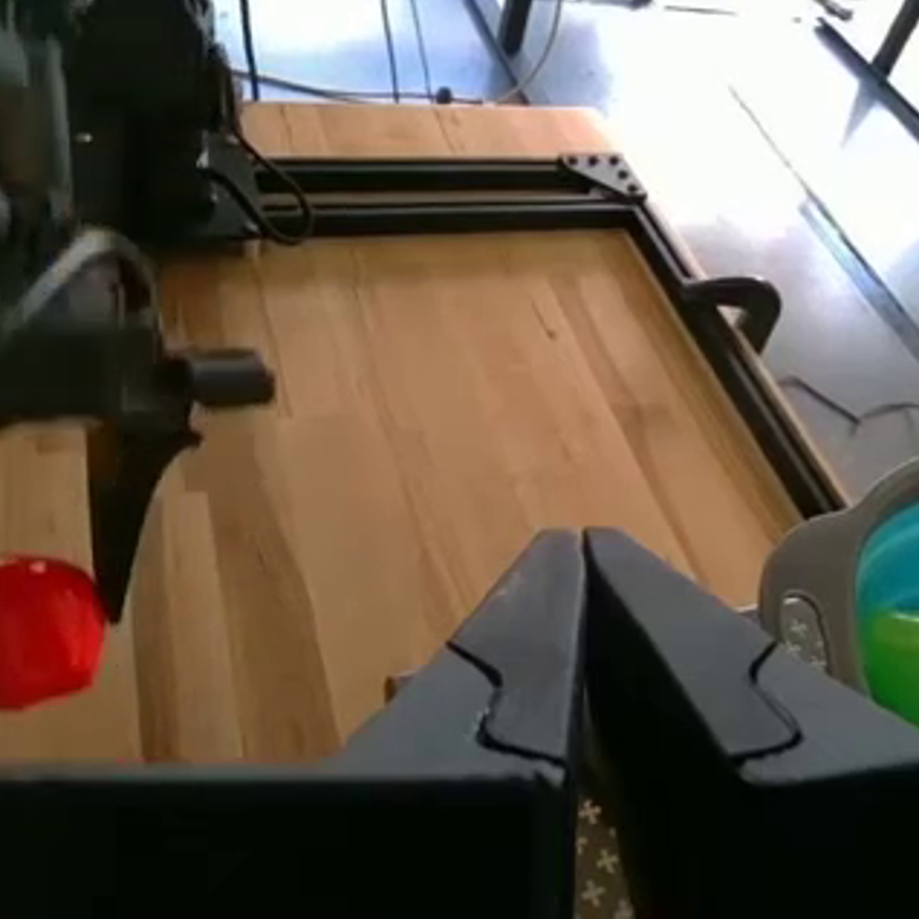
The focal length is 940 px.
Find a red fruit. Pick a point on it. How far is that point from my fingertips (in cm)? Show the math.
Where the fingertips would meet: pixel (596, 556), depth ≈ 10.9 cm
Red fruit: pixel (18, 625), depth ≈ 30.8 cm
Forward = object depth - fingertip depth = 30.8 - 10.9 = 19.9 cm
Right of the fingertips ≈ -17.2 cm
Down from the fingertips ≈ 5.8 cm
Total distance = sqrt(forward^2 + right^2 + down^2) = sqrt(19.9^2 + (-17.2)^2 + 5.8^2) = 26.9 cm
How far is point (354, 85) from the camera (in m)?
2.51
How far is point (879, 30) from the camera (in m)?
3.58
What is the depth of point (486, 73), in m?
2.68
